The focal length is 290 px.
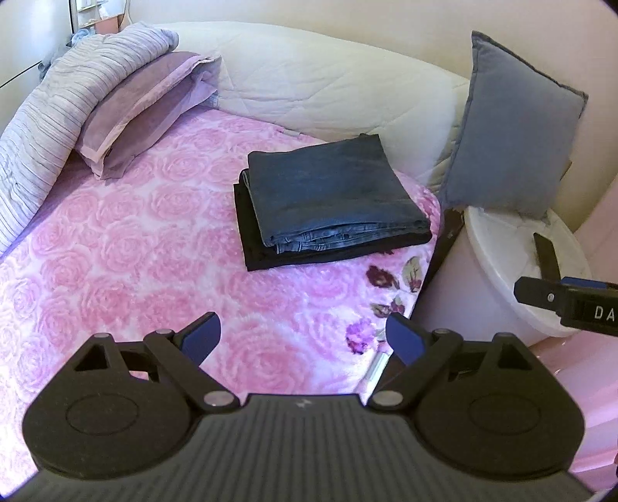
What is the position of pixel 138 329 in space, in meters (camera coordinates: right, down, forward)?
(-0.272, 0.127, 0.397)

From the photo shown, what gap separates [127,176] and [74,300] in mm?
346

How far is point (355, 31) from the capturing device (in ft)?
2.28

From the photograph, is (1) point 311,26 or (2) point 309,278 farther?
(1) point 311,26

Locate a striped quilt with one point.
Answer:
(58, 108)

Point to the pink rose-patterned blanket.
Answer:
[127,247]

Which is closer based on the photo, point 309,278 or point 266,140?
point 309,278

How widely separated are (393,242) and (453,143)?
1.081ft

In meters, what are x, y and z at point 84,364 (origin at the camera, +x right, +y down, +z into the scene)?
(-0.071, 0.037, 0.067)

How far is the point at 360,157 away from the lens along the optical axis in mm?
596

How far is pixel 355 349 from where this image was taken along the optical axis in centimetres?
42.5

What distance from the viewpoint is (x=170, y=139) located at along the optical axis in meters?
0.71

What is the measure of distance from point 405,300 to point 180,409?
479 mm

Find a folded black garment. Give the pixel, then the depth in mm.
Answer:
(251, 239), 494 mm

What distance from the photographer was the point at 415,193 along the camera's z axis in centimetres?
65.2

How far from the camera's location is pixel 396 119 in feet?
2.08

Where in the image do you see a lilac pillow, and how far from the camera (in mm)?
(143, 112), 632 mm

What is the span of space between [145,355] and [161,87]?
804 millimetres

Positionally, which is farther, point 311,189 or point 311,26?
point 311,26

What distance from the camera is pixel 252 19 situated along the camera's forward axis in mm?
783

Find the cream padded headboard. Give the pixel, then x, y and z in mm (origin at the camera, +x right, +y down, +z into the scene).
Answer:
(328,89), at (57, -415, 660)

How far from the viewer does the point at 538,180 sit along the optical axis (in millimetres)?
554
